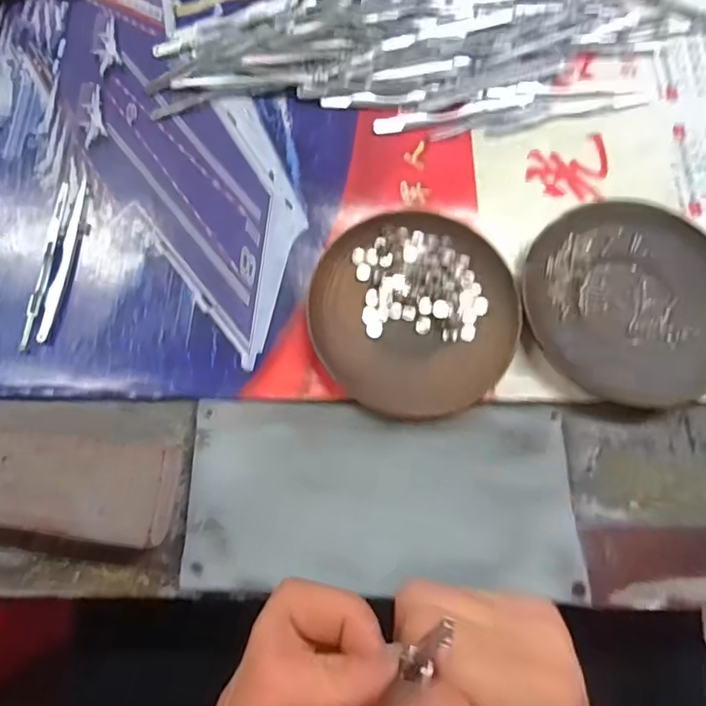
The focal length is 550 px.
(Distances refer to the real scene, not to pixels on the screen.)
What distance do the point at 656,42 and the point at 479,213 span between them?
173 mm

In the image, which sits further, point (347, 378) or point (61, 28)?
point (61, 28)

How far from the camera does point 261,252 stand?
32.4 centimetres

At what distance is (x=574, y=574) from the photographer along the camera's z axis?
0.294m

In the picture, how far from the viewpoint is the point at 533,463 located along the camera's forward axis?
0.303 metres

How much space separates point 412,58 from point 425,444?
241mm

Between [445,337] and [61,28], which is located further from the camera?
[61,28]

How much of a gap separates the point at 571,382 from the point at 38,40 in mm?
410

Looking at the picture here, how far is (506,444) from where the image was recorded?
0.302 m

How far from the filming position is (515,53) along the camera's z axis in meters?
0.350

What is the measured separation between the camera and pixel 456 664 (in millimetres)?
181

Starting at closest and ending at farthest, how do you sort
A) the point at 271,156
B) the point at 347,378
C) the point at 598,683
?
the point at 347,378
the point at 271,156
the point at 598,683

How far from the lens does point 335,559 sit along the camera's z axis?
0.286 metres

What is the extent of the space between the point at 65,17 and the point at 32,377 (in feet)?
0.840

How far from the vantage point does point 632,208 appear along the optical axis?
32.9cm

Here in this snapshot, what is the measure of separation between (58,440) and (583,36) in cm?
40.3

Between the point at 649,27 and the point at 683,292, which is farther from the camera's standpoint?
the point at 649,27

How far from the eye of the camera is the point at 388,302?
0.314 m

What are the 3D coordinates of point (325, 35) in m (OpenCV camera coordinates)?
(-0.019, -0.208, 0.337)

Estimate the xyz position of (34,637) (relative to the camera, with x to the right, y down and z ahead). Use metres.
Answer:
(-0.339, 0.296, 0.576)

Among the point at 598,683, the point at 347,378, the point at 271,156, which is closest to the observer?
the point at 347,378

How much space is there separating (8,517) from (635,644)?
1.295ft

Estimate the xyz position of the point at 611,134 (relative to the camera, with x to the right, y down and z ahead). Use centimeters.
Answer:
(16.1, -14.1, 35.1)
